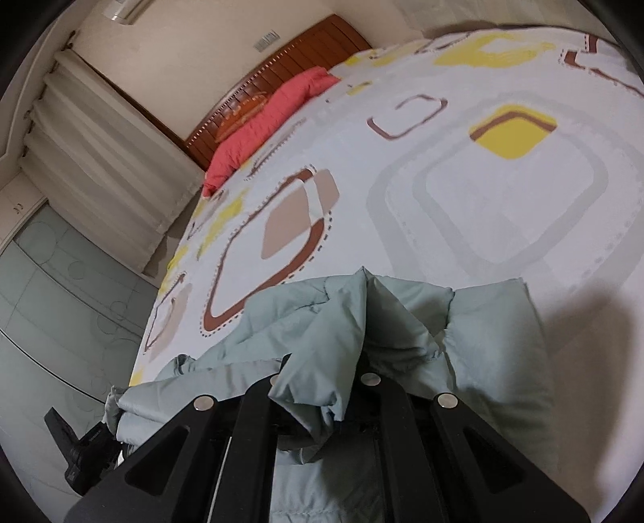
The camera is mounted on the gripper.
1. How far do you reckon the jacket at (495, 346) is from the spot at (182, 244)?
114.5 centimeters
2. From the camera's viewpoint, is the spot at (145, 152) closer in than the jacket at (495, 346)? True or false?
false
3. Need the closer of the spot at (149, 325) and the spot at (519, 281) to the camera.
the spot at (519, 281)
